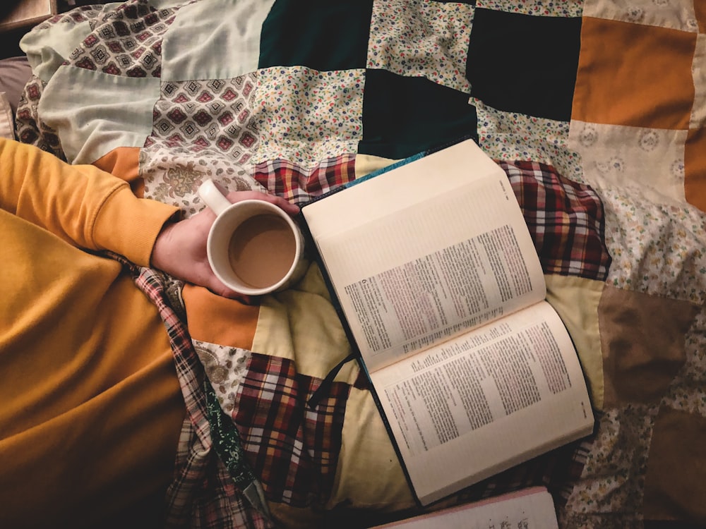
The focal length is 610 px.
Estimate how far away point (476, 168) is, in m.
0.58
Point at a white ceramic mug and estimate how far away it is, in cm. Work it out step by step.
Position in the image: (252, 243)
Edge pixels: (198, 188), (291, 284)
Span in pixels = √((291 - 198)² + (284 - 188)²) = 134 px
Physical span ≈ 12.3 cm
Depth = focal length · physical span / span in pixels = 610 · 12.3 / 134 = 56.0 cm
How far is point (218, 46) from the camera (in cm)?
70.5
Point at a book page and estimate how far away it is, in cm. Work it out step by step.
Position in the image: (426, 254)
Edge pixels: (332, 279), (525, 228)
Span in pixels = √((525 - 332)² + (279 - 228)²) = 200 px
Physical span ≈ 18.6 cm
Depth = focal length · physical span / span in pixels = 610 · 18.6 / 200 = 56.7 cm
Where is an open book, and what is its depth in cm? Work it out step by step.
Position in the image: (452, 317)
Edge pixels: (392, 168), (508, 467)
Span in pixels = √((508 - 392)² + (467 - 168)²) = 321 px
Physical span ≈ 29.8 cm
Depth = focal length · physical span / span in pixels = 610 · 29.8 / 321 = 56.6 cm
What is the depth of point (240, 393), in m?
0.57
